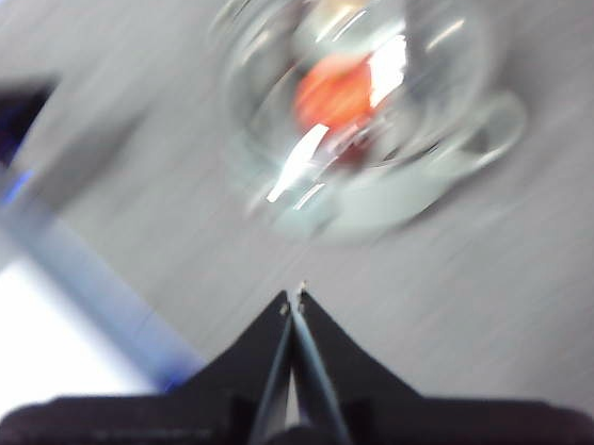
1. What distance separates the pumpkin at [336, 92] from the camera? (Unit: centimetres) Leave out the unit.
44.8
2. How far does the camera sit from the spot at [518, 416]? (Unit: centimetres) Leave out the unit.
5.7
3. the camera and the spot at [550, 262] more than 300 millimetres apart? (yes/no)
yes
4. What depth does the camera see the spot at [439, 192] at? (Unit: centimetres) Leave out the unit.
46.0
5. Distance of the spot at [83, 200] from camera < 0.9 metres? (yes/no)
yes
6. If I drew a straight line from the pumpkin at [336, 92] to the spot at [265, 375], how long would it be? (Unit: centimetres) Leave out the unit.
39.4
